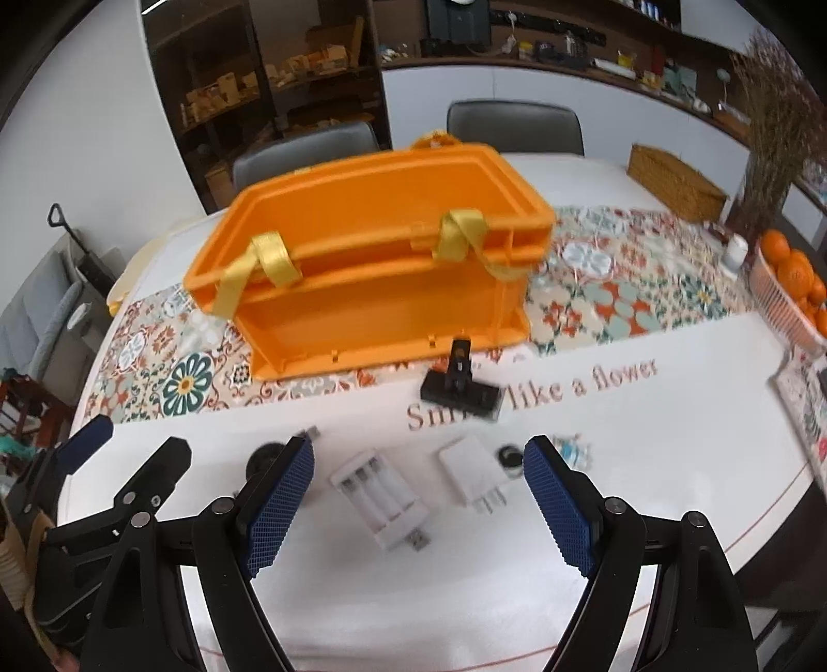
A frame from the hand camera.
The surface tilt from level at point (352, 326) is 89°.
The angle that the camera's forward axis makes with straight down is 40°.
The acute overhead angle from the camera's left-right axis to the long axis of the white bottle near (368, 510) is 51°.
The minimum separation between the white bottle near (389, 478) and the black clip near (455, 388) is 6.3 cm.
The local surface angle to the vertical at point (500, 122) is 22°.
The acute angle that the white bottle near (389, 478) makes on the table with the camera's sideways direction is 53°.
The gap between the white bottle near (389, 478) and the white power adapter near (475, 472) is 3.0 cm.
